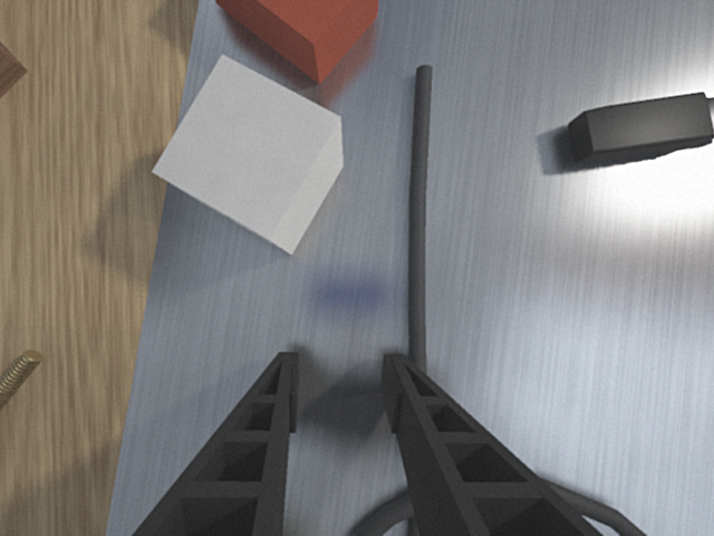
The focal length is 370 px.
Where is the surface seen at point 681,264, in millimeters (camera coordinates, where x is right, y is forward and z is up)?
(101, 126, 1)

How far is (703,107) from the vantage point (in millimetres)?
119

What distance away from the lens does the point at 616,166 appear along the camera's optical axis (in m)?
0.127

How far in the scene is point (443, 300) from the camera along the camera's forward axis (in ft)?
0.403

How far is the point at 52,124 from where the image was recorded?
4.88 inches

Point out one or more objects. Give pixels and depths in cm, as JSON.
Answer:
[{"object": "cube", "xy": [256, 153], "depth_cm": 8.9}, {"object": "USB stick", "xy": [654, 125], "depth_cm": 11.8}]

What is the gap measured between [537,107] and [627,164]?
1.33 inches

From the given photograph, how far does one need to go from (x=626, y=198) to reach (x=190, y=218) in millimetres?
144

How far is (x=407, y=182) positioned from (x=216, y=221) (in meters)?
0.066

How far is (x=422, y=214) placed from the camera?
0.119 m

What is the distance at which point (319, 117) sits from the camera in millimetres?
90

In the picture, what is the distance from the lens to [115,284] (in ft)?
0.396

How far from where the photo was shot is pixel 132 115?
12.5 centimetres

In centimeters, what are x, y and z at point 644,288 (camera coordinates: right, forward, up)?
(8.9, 12.5, -0.6)

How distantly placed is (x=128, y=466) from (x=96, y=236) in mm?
79
